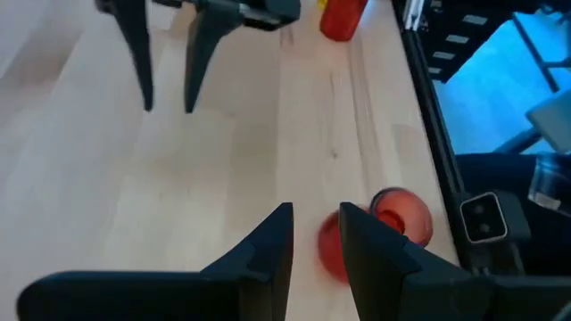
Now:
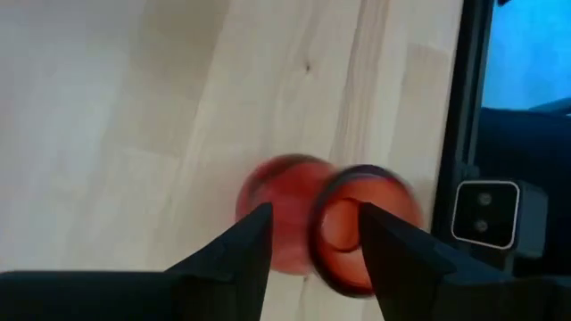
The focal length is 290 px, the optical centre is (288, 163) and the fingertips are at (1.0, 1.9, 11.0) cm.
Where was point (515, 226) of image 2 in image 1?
[503, 219]
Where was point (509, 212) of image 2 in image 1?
[497, 212]
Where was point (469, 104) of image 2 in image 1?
[447, 159]
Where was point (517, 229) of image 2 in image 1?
[506, 220]
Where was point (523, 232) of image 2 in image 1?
[510, 222]
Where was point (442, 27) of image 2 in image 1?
[408, 110]
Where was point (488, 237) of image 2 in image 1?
[492, 232]
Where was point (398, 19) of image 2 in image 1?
[380, 112]
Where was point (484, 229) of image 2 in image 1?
[488, 229]
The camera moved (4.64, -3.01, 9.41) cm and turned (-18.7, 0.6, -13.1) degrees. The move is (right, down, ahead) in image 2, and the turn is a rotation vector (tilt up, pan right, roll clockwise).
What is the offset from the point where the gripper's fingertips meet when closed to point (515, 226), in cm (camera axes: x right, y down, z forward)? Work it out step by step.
Match in image 1: (503, 219)
Lens distortion: small
Corrected for the turn = (503, 219) rotated by (18.7, -0.6, 13.1) degrees = (484, 169)
Parallax in y = 169 − 226 = -57 px
Pixels from centre = 169 − 163 = 6 px
Depth = (focal length × move down − pixels from centre × move ahead) ÷ parallax = (290 × (-3.01) − 6 × 9.41) ÷ (-57) = (-872.9 − 56.46) ÷ (-57) = -929.36 ÷ (-57) = 16.3 cm
Right of the camera ≈ 13.0 cm
Down from the camera ≈ 3.6 cm
Offset = (right, down, depth) − fingertips = (13.0, 3.6, 16.3) − (1.0, 1.9, 11.0) = (12.0, 1.7, 5.3) cm
Is that point where the fingertips would close? no
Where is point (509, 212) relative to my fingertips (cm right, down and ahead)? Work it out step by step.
Match in image 1: (497, 212)
Lens distortion: small
Corrected for the turn = (497, 212) rotated by (18.7, -0.6, 13.1) degrees = (482, 162)
Parallax in y = 162 − 212 = -50 px
Pixels from centre = 162 − 163 = -1 px
Depth = (focal length × move down − pixels from centre × move ahead) ÷ parallax = (290 × (-3.01) − (-1) × 9.41) ÷ (-50) = (-872.9 − (-9.41)) ÷ (-50) = -863.49 ÷ (-50) = 17.3 cm
Right of the camera ≈ 13.4 cm
Down from the camera ≈ 3.0 cm
Offset = (right, down, depth) − fingertips = (13.4, 3.0, 17.3) − (1.0, 1.9, 11.0) = (12.4, 1.1, 6.3) cm
Is that point where the fingertips would close? no
